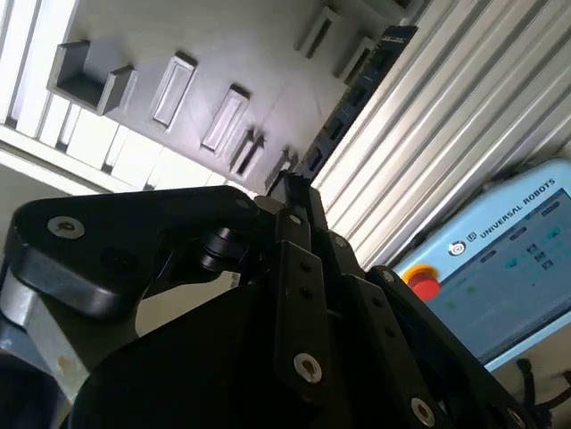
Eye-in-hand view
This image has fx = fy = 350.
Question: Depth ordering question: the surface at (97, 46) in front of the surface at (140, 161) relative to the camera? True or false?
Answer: True

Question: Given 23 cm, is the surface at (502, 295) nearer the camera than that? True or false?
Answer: False

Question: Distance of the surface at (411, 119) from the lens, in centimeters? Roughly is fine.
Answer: 32 cm

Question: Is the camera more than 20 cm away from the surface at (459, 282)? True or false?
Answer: True

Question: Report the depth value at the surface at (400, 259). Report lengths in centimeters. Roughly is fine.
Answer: 39 cm

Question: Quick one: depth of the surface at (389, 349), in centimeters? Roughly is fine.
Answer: 8 cm

